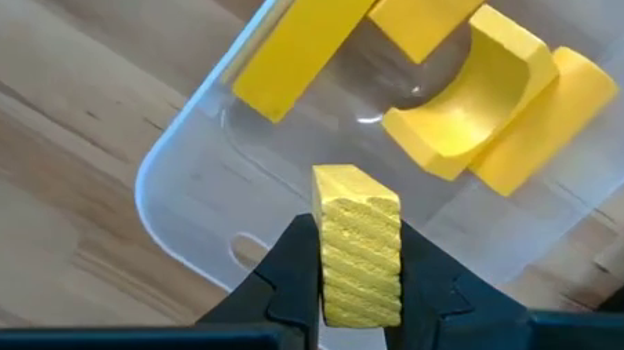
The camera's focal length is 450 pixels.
Is it the case that the yellow bar located at [314, 26] is closer to the camera than the yellow block located at [358, 247]? Write 1 for yes and 0 for no.
Answer:
0
Can you tell me which is farther away, the surface at [160, 15] or the surface at [111, 232]?
Answer:
The surface at [111, 232]
Measure the yellow bar located at [314, 26] to the yellow block located at [358, 247], straight line. Round it.
Answer:
Approximately 11 centimeters
Which has the larger depth value, the surface at [550, 105] or the surface at [221, 317]?
Answer:
The surface at [550, 105]
